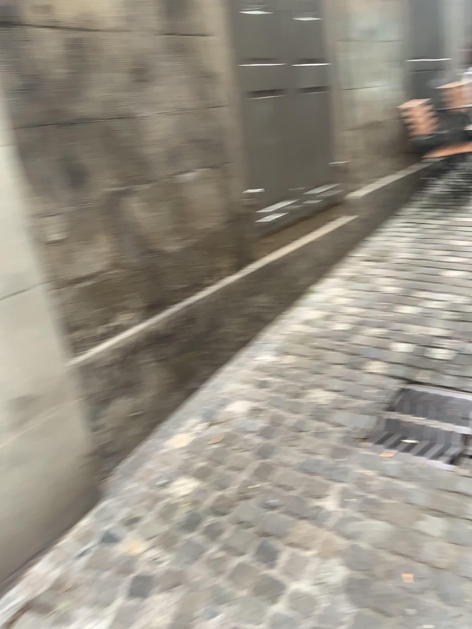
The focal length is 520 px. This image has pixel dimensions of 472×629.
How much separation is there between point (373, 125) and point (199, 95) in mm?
2309

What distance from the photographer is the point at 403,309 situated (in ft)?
10.2

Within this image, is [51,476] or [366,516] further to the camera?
[51,476]

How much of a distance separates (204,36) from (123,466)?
206 centimetres

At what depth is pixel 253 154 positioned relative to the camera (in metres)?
2.98

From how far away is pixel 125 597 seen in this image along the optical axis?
1.68 meters

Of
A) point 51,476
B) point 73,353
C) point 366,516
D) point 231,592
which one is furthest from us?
point 73,353

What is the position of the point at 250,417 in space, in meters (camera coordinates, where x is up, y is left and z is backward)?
(-0.51, -0.07, -2.43)

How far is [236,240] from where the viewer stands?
292 centimetres

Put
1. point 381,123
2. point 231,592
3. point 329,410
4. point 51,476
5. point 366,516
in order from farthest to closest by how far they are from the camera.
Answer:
point 381,123, point 329,410, point 51,476, point 366,516, point 231,592

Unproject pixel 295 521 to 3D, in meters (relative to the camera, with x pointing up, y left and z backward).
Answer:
(-0.75, -0.21, -1.84)

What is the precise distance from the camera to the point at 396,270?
3627 millimetres

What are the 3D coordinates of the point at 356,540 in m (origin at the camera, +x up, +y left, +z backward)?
(-0.76, -0.40, -1.71)

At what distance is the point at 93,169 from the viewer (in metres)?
2.09

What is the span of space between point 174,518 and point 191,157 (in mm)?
1640

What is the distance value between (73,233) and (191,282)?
0.75 metres

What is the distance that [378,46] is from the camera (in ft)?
14.3

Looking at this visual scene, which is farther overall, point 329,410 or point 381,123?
point 381,123

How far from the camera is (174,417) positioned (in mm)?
2529

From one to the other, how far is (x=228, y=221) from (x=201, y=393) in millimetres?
935

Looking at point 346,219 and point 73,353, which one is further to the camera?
point 346,219

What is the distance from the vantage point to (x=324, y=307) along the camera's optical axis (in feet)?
10.8

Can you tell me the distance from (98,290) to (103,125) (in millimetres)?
666
